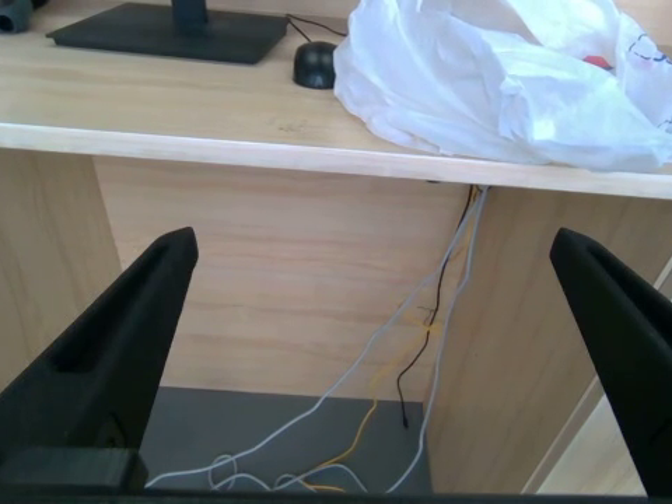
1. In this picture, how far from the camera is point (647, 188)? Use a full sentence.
From the lens, point (647, 188) is about 34.9 cm away.
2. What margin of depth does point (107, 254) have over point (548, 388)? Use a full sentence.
In this image, point (107, 254) is behind point (548, 388) by roughly 35.6 cm.
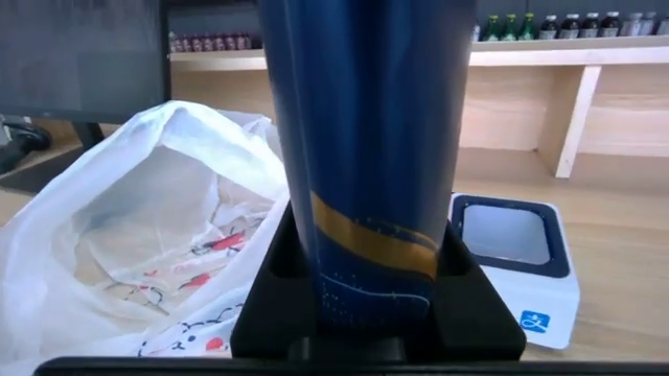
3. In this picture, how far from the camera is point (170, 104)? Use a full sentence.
From the lens, point (170, 104) is about 40.1 cm away.
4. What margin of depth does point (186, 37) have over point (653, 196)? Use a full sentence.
In this image, point (186, 37) is behind point (653, 196) by roughly 160.9 cm.
